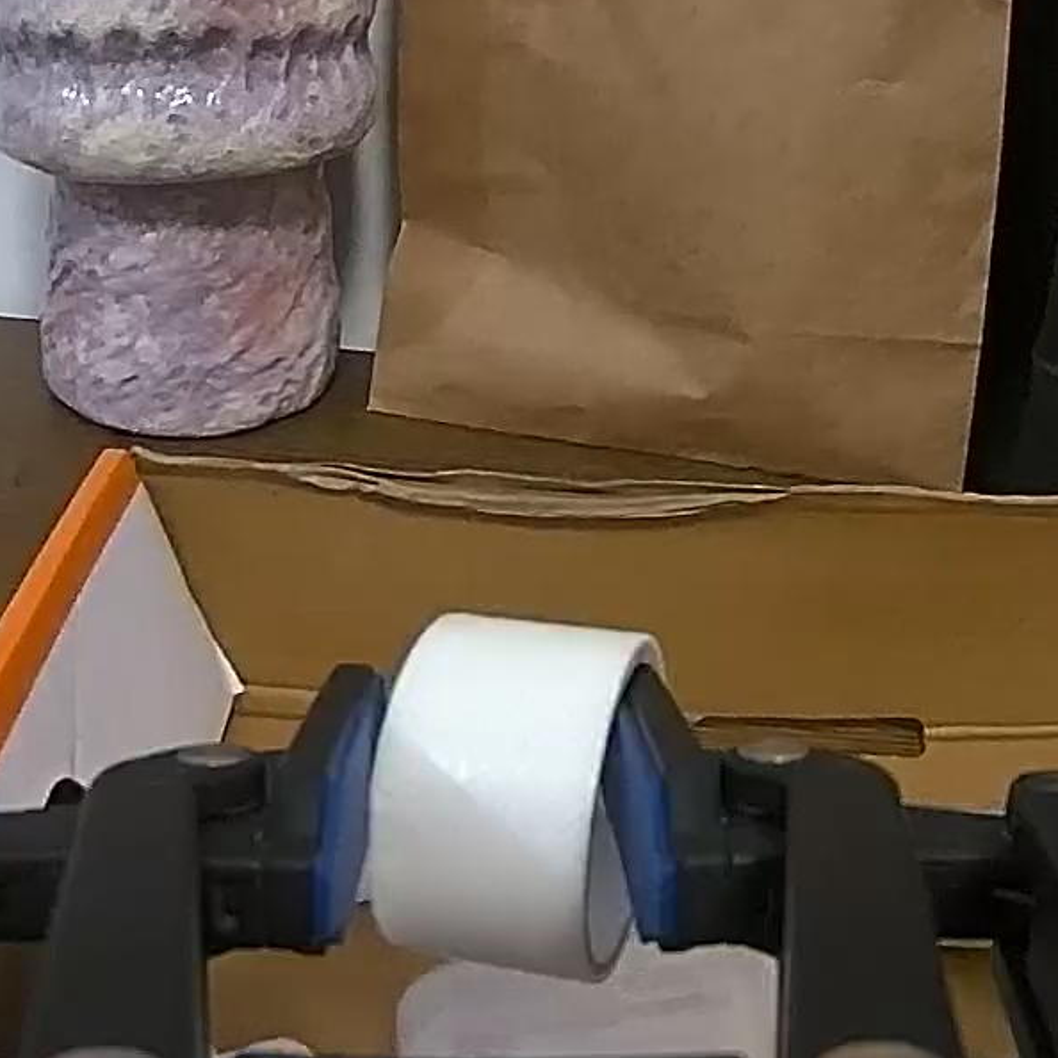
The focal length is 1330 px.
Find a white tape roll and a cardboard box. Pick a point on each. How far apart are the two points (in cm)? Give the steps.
White tape roll: at (490, 846), depth: about 11.8 cm
Cardboard box: at (966, 645), depth: about 30.5 cm
Offset in the image plane: about 11.7 cm
Depth offset = 30.5 - 11.8 = 18.7 cm
Distance = sqrt(offset in the image plane^2 + depth offset^2) = sqrt(11.7^2 + 18.7^2) = 22.1 cm
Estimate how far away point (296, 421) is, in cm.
46.6
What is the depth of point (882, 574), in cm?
29.7
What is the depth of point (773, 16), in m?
0.406
